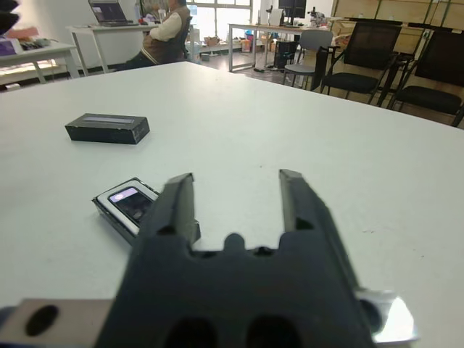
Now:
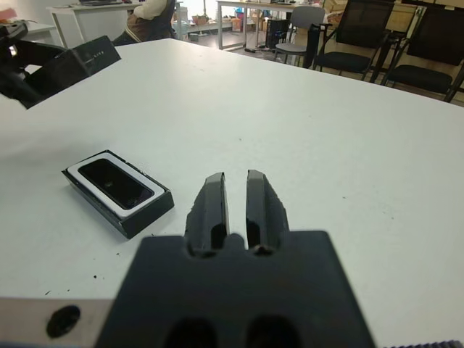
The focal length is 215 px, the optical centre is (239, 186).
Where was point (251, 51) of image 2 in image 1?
[259, 70]
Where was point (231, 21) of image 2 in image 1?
[241, 42]
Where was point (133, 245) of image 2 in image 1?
hidden
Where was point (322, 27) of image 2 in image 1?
[331, 50]
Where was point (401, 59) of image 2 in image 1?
[409, 80]
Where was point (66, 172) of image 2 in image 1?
[96, 201]
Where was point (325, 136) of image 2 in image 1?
[344, 165]
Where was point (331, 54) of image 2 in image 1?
[339, 74]
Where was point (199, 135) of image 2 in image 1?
[219, 162]
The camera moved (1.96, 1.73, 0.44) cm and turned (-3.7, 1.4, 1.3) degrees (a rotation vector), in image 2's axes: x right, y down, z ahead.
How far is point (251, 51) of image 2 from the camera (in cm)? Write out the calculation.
In image 1: (259, 70)
Lens distortion: small
Without the rotation = (259, 70) rotated by (3.7, -1.4, -1.3) degrees = (251, 51)
Shift in x = 251 - 251 = 0 px, too small to triangulate
Estimated depth ≈ 345.6 cm
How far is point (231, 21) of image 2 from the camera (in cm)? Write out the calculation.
In image 1: (241, 42)
Lens distortion: small
Without the rotation = (241, 42) rotated by (3.7, -1.4, -1.3) degrees = (232, 21)
Shift in x = 232 - 231 = 1 px, too small to triangulate
Estimated depth ≈ 401.6 cm
